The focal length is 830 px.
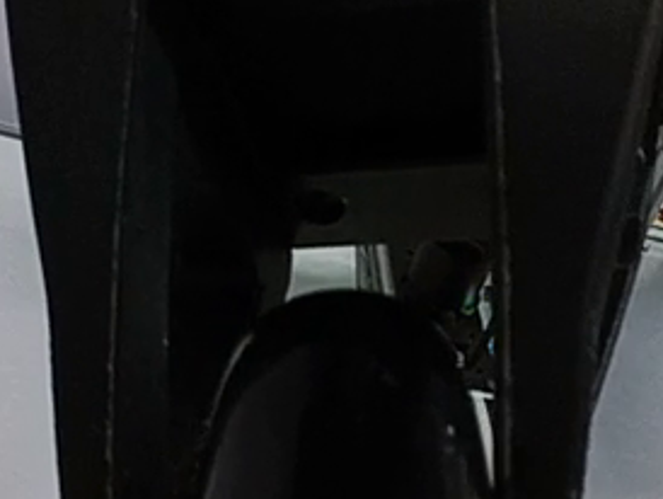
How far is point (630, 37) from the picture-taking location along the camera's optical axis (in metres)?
0.073

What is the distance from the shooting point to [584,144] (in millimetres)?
71

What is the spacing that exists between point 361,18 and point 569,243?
0.048 m

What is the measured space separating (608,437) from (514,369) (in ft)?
2.011

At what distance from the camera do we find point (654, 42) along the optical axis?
75mm

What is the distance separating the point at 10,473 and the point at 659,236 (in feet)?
2.549

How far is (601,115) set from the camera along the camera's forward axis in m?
0.072

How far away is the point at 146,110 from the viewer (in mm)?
88

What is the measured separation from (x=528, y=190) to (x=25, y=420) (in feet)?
1.590

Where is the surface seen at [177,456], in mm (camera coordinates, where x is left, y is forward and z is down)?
(17, 91, 24)

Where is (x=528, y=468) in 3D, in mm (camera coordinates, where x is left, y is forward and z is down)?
(-16, 64, 18)

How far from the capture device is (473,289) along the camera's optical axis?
66.8 centimetres

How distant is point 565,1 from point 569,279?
28mm

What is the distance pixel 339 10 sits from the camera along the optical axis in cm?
10.2

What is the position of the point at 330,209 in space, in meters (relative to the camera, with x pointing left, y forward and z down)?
(0.000, 0.131, -0.006)

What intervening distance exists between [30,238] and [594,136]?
0.620 meters

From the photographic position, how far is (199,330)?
106 millimetres

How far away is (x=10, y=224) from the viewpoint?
636mm
